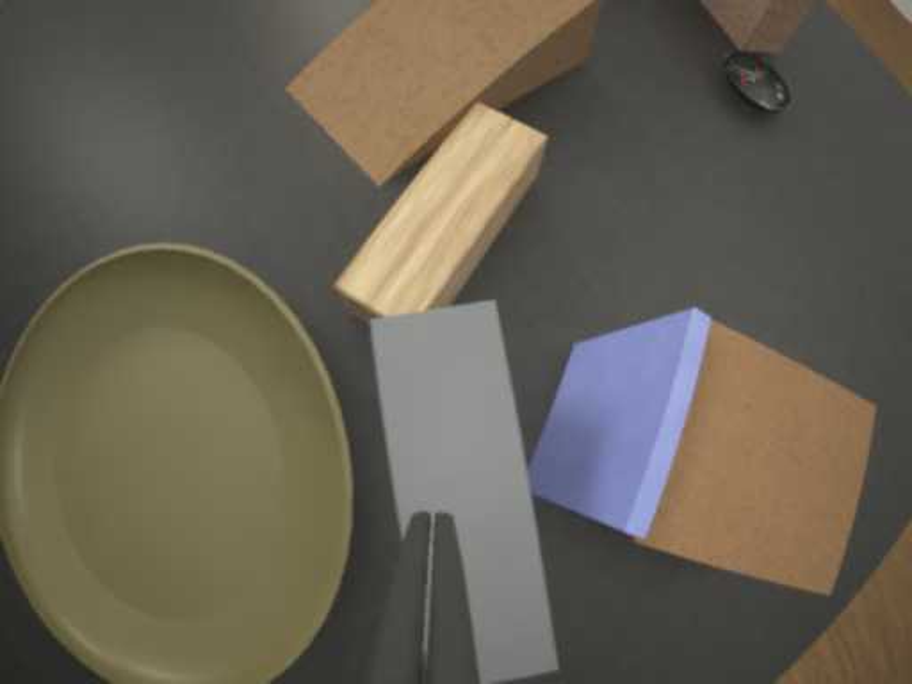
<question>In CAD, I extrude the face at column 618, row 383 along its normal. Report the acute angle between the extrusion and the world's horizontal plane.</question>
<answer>14 degrees</answer>
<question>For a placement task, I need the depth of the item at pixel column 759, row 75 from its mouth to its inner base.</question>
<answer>0.4 inches</answer>
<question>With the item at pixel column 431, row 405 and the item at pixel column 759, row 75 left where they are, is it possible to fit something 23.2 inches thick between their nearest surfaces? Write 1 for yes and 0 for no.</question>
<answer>0</answer>
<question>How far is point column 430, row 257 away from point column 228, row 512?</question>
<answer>6.4 inches</answer>
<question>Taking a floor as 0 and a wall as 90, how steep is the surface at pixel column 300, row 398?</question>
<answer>24 degrees</answer>
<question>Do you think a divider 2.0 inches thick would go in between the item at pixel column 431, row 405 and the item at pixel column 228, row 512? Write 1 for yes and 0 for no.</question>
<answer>0</answer>
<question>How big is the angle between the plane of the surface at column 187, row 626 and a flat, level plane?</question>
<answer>15 degrees</answer>
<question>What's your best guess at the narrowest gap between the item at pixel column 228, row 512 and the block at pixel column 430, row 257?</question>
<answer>0.9 inches</answer>
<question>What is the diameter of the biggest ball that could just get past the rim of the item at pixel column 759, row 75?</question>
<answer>2.4 inches</answer>
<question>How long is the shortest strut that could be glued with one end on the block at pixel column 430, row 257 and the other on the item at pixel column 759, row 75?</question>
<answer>7.4 inches</answer>
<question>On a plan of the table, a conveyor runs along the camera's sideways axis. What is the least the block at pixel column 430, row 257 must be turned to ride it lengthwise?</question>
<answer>58 degrees</answer>
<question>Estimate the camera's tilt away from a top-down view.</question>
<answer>13 degrees</answer>
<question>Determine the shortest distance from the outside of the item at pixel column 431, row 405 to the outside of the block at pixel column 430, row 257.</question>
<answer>0.2 inches</answer>
